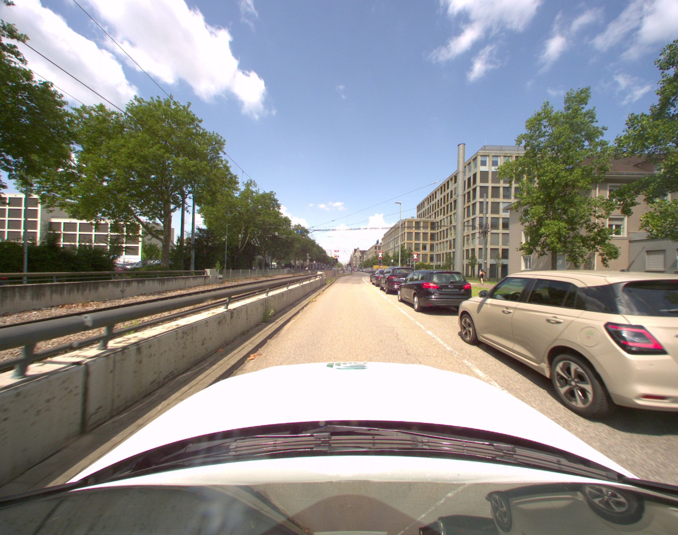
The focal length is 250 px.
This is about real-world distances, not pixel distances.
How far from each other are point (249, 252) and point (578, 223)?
1993 inches

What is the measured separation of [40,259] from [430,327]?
2576cm

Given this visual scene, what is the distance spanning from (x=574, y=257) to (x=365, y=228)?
67.0 ft

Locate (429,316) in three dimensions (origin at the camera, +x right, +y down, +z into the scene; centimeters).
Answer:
(263, 153, 782)

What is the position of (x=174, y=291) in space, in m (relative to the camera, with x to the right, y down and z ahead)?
(-10.36, 1.56, 15.57)

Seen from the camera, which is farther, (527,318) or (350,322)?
(350,322)

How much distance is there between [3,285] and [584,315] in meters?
14.7

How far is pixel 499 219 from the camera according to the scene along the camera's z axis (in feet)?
200

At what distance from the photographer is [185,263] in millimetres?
36291

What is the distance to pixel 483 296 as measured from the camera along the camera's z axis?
4.60m

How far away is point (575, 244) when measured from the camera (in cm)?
2381

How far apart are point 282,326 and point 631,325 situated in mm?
5968

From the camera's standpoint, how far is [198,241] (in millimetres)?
36455

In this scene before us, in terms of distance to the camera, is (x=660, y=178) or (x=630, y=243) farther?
(x=630, y=243)

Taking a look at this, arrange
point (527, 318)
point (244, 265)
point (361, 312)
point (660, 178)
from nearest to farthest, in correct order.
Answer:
point (527, 318) < point (361, 312) < point (660, 178) < point (244, 265)

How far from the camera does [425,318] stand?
24.8 ft

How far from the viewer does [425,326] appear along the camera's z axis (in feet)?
21.5

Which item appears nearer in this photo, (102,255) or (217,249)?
(102,255)

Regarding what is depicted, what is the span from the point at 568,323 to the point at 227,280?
25.8 metres

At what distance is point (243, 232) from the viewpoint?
1996 inches

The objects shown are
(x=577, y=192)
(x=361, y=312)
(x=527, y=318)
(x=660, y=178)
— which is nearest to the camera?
(x=527, y=318)

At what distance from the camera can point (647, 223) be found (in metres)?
12.3

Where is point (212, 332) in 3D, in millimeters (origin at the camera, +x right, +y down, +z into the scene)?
(-2101, 1051, 4061)
